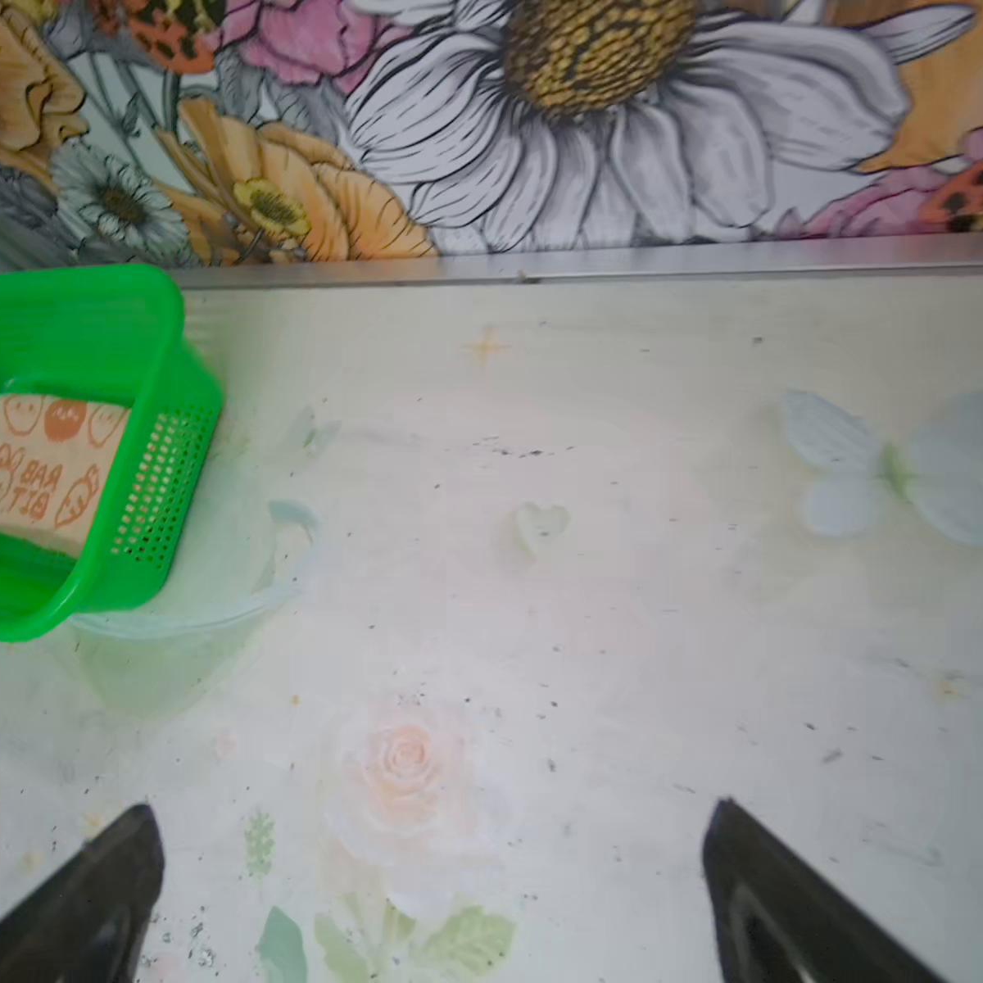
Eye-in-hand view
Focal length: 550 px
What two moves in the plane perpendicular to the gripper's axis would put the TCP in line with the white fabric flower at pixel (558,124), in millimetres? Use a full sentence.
To line the gripper up with the white fabric flower at pixel (558,124) in its own frame, it should move 82 mm to the right and 137 mm up.
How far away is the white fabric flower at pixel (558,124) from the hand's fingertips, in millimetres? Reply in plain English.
Straight-line range from the fingertips to the white fabric flower at pixel (558,124): 375 mm.
